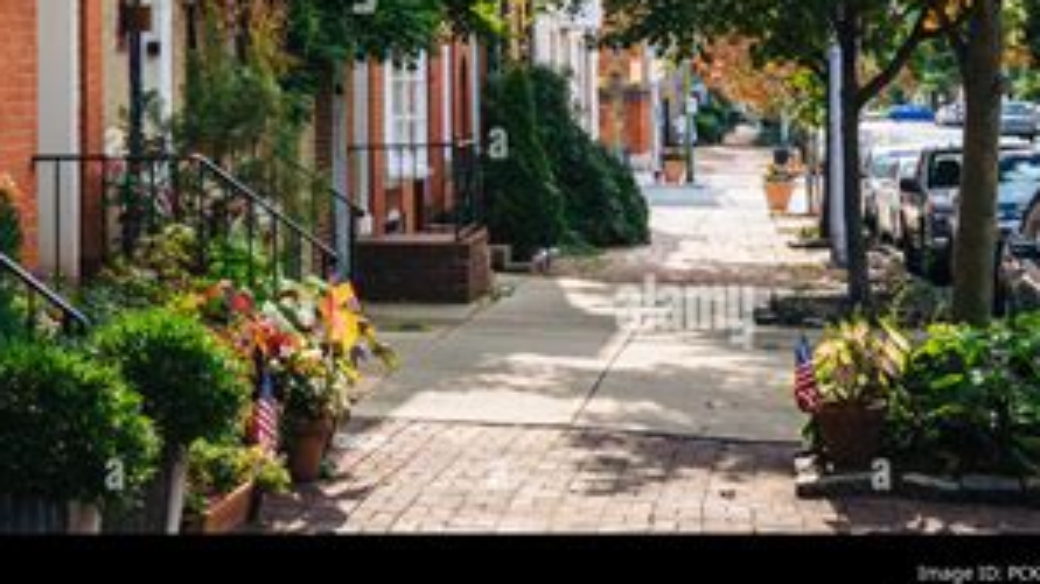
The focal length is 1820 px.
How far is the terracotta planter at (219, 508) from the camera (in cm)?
779.7
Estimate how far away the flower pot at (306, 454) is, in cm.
908.6
